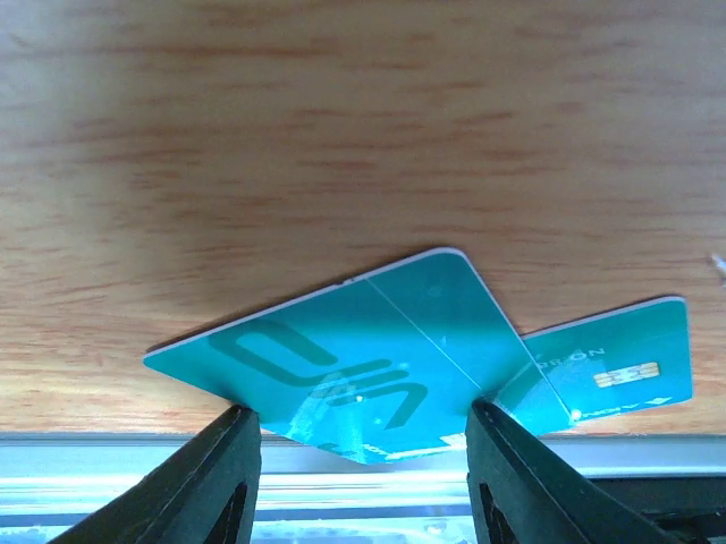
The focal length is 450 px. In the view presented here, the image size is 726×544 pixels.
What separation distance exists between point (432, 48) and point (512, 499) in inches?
2.73

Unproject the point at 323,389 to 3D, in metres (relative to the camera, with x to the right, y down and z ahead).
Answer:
(-0.007, 0.023, 0.084)

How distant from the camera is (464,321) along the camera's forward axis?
6.5 centimetres

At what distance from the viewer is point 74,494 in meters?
0.150

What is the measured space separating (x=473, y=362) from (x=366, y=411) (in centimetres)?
3.0

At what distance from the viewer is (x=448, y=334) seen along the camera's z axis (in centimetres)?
6.8

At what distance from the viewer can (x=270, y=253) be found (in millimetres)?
51

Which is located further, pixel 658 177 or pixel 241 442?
pixel 241 442

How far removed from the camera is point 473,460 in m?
0.096

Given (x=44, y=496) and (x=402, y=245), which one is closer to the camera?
(x=402, y=245)

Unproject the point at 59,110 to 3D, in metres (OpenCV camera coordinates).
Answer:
(-0.024, -0.013, 0.035)

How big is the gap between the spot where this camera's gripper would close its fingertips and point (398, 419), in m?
0.009

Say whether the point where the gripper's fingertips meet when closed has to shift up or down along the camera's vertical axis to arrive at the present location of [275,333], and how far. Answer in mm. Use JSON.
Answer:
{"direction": "up", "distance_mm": 24}

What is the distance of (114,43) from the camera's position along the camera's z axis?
1.22 inches

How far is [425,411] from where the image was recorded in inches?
3.80

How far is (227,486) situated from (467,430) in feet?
0.167

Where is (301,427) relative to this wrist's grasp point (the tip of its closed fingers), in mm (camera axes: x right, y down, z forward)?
(-14, 3, 7)

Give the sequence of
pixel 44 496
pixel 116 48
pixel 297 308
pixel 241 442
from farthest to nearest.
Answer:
1. pixel 44 496
2. pixel 241 442
3. pixel 297 308
4. pixel 116 48

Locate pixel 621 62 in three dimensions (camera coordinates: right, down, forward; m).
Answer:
(0.020, -0.016, 0.034)

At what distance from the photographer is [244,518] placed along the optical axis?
3.45 inches

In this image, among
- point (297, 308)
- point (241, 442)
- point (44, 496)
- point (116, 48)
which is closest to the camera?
point (116, 48)

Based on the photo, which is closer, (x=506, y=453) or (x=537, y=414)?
(x=506, y=453)

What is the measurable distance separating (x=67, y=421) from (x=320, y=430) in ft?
0.181

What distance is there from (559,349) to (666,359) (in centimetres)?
2.3

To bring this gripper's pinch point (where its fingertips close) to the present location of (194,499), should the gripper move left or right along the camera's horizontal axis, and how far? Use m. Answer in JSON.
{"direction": "left", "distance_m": 0.025}

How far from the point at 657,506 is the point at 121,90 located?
20.4 cm

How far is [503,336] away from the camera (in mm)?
69
